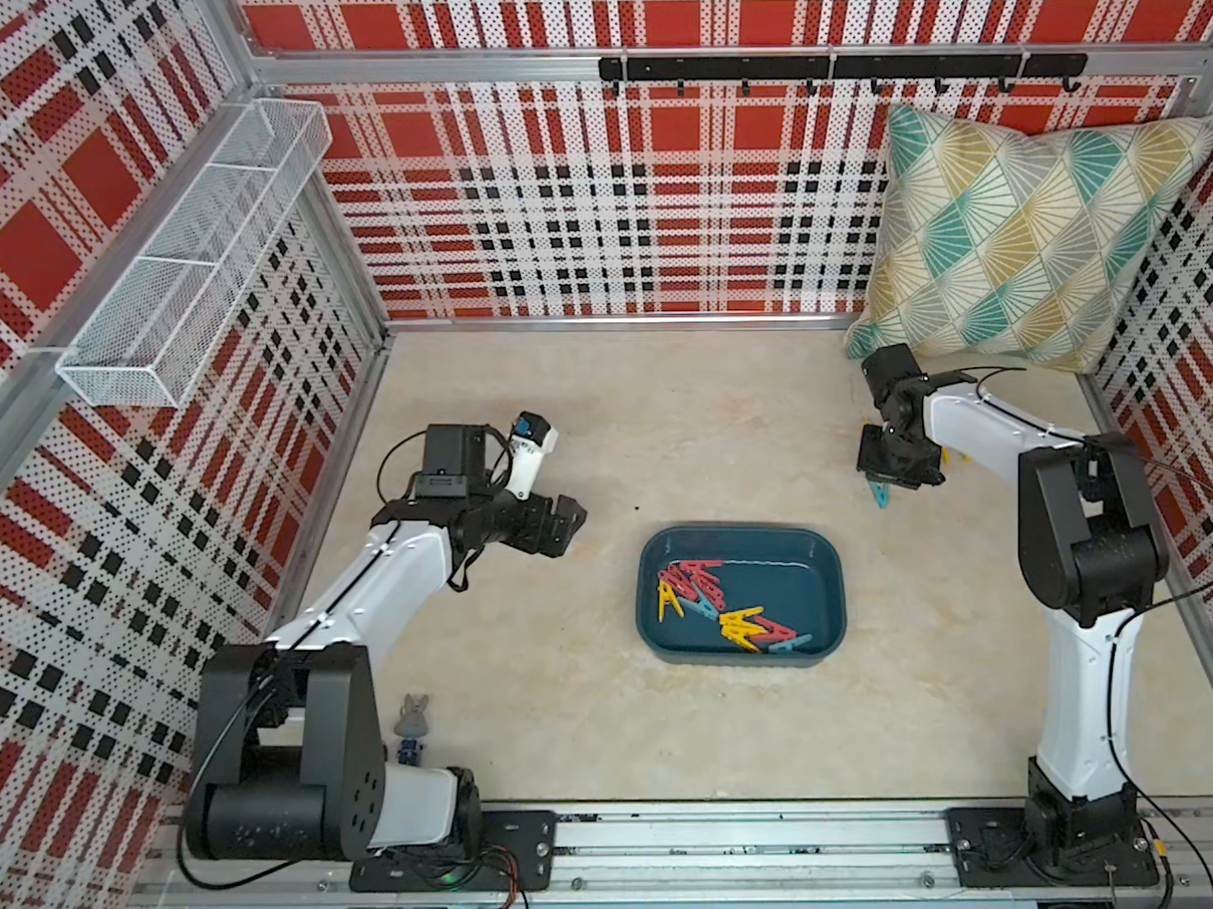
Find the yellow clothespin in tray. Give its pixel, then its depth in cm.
(737, 626), 89.7 cm
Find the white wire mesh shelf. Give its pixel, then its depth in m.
(154, 333), 0.705 m
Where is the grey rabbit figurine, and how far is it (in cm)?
(411, 723), 81.4 cm
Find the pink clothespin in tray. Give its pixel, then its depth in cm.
(690, 578), 93.6 cm
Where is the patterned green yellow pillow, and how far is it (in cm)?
(1002, 246), 96.4 cm
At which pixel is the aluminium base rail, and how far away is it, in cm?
(674, 893), 73.5 cm
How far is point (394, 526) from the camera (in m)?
0.620
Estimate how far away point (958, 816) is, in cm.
76.8
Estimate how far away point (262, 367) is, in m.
0.967
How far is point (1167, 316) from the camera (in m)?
1.045
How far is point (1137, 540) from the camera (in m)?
0.571
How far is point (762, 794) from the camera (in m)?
0.788
